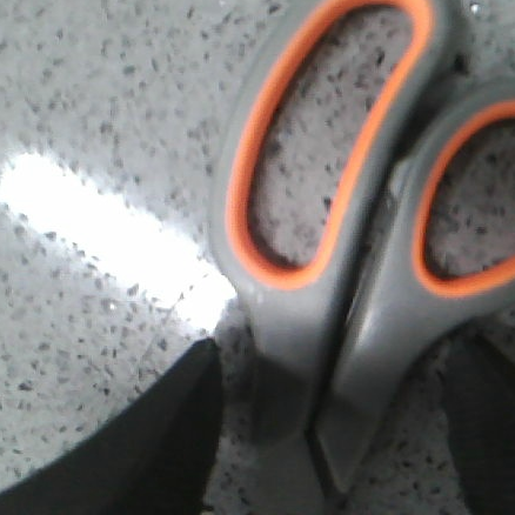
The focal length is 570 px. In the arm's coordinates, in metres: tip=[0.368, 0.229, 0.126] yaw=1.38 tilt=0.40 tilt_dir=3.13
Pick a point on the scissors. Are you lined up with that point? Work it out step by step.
Scissors: at (310, 340)
Where the gripper would land: (342, 373)
Gap right in the picture ≈ -0.006 m
Gap up in the picture ≈ 0.007 m
Picture right, in the arm's axes = (cos(yaw), sin(yaw)) = (cos(1.38), sin(1.38)) = (0.190, 0.982)
Picture up, in the arm's axes = (-sin(yaw), cos(yaw)) = (-0.982, 0.190)
Move = gap right · picture right + gap up · picture up = -0.006 · (0.190, 0.982) + 0.007 · (-0.982, 0.190) = (-0.008, -0.005) m
Target = tip + move = (0.368, 0.229) + (-0.008, -0.005) = (0.360, 0.224) m
Distance to move = √((-0.008)² + (-0.005)²) = 0.009 m
Lined up (within 0.02 m)? 0.009 < 0.02, so yes
